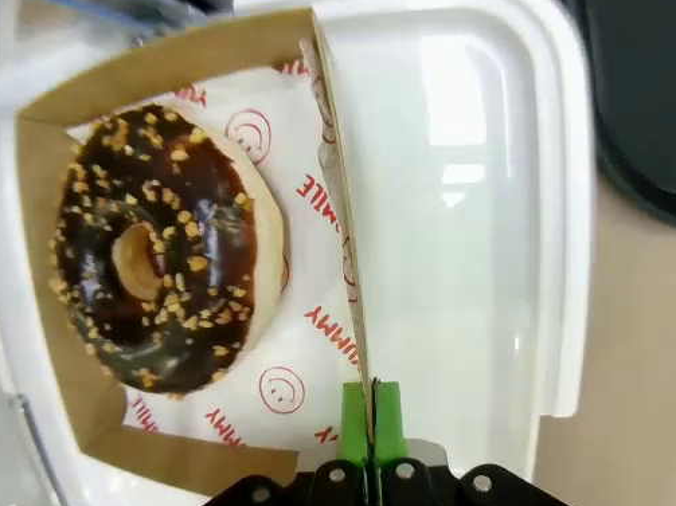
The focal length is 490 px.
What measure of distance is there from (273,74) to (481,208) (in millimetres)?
100

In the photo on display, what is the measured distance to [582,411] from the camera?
20.7 centimetres

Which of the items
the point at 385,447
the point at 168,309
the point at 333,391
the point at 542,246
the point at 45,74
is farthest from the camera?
the point at 45,74

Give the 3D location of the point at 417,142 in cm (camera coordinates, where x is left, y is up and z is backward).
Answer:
(-3.2, 4.4, -19.0)

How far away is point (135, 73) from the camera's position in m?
0.136

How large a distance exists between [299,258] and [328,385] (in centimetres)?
4.3

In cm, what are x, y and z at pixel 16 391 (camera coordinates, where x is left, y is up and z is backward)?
(19.1, -8.1, -23.7)

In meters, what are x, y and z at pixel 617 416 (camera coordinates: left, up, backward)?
(-0.139, -0.080, -0.204)

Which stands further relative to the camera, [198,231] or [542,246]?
[542,246]

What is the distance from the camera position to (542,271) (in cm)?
17.7

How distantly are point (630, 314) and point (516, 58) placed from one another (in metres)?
0.124

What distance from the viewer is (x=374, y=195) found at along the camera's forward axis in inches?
7.75

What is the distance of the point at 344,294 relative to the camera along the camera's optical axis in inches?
5.81

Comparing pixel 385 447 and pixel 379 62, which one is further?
pixel 379 62

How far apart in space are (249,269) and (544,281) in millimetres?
115

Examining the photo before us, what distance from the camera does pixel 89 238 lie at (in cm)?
13.8

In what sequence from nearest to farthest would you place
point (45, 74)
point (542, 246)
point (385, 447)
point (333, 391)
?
1. point (385, 447)
2. point (333, 391)
3. point (542, 246)
4. point (45, 74)

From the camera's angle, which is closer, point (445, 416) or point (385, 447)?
point (385, 447)

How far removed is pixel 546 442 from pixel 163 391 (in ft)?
0.592

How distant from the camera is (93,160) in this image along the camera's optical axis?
0.439 ft

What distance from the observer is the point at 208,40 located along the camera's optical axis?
0.124 metres

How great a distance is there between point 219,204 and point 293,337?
2.07 inches

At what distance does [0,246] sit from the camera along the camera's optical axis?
23.3cm
